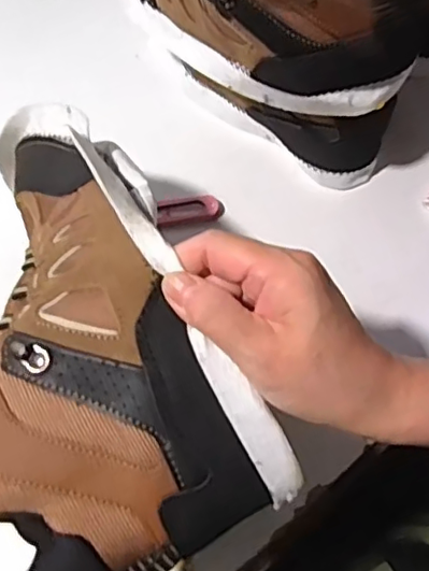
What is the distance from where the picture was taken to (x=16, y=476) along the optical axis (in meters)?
0.282

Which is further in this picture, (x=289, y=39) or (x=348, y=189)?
(x=348, y=189)

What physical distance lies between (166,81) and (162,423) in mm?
354

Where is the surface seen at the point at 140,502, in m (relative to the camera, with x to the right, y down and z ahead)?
(-0.030, 0.091, 0.280)

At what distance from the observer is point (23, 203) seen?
0.411 m

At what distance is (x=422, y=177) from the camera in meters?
0.480

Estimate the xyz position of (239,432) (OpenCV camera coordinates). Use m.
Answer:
(0.012, 0.064, 0.282)

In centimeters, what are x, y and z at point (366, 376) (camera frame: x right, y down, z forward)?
(6.7, 3.9, 27.2)

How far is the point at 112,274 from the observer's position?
11.46 inches

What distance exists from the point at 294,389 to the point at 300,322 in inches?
1.15

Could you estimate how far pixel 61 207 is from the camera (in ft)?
1.217

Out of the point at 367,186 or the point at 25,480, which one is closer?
the point at 25,480

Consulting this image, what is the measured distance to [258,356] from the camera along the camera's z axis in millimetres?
266

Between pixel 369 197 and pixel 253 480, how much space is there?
0.268m

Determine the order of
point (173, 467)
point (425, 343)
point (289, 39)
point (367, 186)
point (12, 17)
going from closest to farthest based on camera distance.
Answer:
1. point (173, 467)
2. point (289, 39)
3. point (425, 343)
4. point (367, 186)
5. point (12, 17)

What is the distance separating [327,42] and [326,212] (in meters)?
0.151

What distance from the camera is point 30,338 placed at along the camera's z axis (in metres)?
0.293

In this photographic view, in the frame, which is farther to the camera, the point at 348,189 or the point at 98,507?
the point at 348,189

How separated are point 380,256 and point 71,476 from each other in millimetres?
275

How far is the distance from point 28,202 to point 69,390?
0.539 ft

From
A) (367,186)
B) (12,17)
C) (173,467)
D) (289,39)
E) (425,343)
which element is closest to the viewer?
(173,467)

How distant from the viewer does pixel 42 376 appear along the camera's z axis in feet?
0.951

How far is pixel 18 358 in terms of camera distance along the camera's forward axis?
0.957 feet
